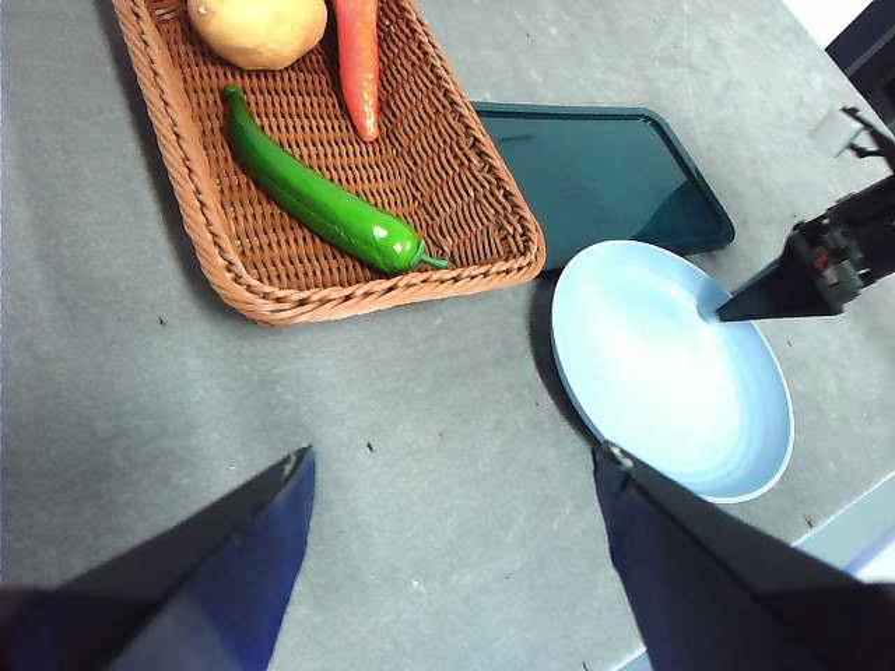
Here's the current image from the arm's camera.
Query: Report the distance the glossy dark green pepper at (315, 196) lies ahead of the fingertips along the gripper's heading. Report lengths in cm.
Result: About 24.0 cm along the axis.
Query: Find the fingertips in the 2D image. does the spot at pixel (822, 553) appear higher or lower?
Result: The spot at pixel (822, 553) is lower in the 2D image.
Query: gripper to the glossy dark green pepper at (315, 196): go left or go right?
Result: That's left.
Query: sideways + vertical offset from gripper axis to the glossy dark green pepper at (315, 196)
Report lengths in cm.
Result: Shift 7.9 cm to the left and 2.1 cm up.
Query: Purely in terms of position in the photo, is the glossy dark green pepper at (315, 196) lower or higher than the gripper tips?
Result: The glossy dark green pepper at (315, 196) is higher in the photo.
